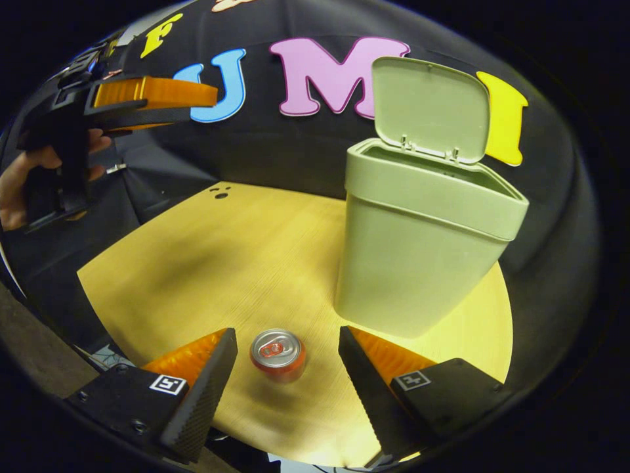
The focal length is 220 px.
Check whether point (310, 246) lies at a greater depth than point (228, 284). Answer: yes
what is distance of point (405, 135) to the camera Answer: around 0.288 m
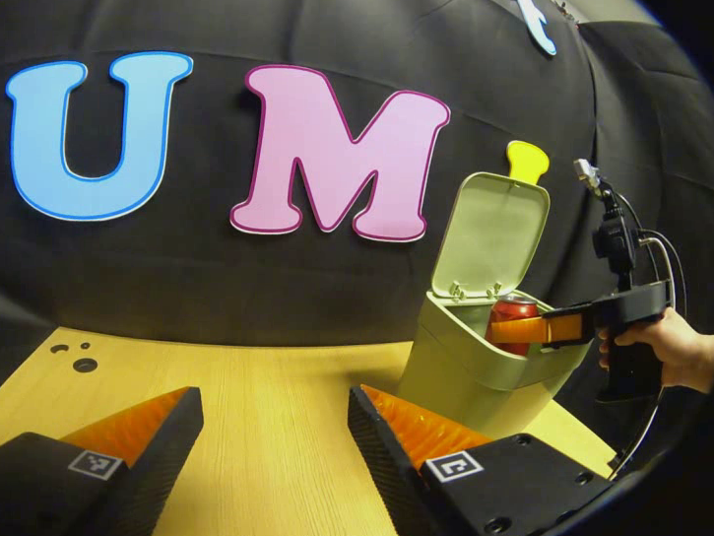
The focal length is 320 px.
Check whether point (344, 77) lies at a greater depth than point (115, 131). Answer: yes
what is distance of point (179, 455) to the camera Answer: around 0.092 m
